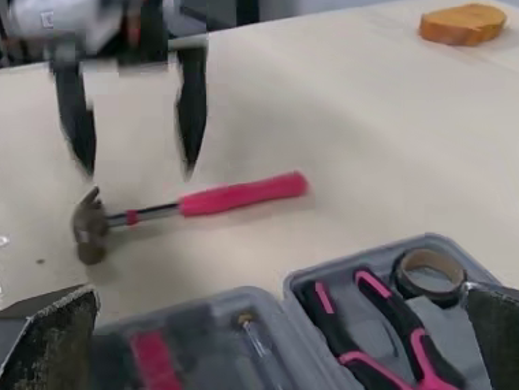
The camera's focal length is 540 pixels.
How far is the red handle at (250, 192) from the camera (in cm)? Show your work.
Actual span ≈ 9.9 cm
Edges: (179, 208), (306, 181)
Span in pixels = √((306 − 179)² + (208 − 181)²) = 130 px
Distance from the camera = focal length × actual span / span in pixels = 540 × 9.9 / 130 = 41.1 cm
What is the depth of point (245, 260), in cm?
35.7
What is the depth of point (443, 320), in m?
0.29
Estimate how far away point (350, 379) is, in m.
0.26
